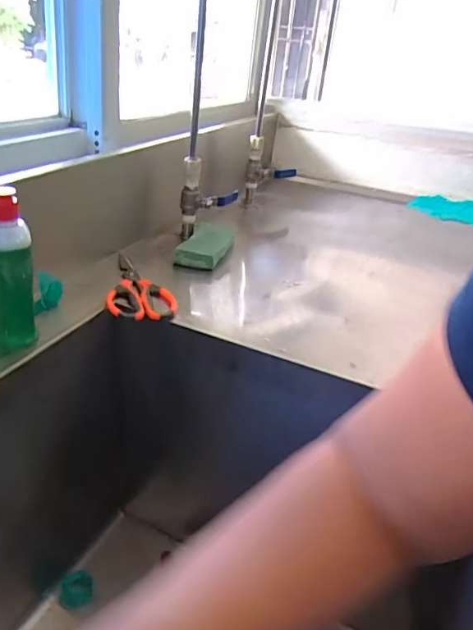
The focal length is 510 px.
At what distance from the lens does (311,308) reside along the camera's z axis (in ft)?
2.248

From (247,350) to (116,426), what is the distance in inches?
13.55

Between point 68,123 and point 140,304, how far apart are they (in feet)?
1.128

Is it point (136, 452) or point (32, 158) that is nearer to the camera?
point (32, 158)

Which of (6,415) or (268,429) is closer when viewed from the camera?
(268,429)

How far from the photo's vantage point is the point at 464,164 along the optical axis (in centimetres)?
114.7

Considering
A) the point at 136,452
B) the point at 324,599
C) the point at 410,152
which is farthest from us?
the point at 410,152

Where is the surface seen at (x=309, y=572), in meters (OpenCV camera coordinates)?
(0.039, 0.141, 0.283)

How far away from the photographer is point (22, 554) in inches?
28.07

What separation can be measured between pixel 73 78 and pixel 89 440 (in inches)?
22.09

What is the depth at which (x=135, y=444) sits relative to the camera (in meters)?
0.830

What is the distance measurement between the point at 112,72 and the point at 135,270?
0.989 feet

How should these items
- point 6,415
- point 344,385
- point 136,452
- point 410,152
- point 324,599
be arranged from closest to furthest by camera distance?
point 324,599 < point 344,385 < point 6,415 < point 136,452 < point 410,152

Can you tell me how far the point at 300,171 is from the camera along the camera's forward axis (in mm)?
1257

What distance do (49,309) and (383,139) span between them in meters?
0.896

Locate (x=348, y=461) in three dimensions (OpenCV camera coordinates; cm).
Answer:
(6.5, 8.6, 30.4)

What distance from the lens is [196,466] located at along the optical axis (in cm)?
85.4

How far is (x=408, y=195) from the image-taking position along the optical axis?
121.1 centimetres

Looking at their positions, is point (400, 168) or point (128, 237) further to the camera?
point (400, 168)

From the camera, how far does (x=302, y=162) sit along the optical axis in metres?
1.251

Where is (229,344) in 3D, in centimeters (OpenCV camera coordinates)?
(-0.8, 3.5, 59.0)

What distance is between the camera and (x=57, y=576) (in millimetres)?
710

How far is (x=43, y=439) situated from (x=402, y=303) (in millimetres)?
583
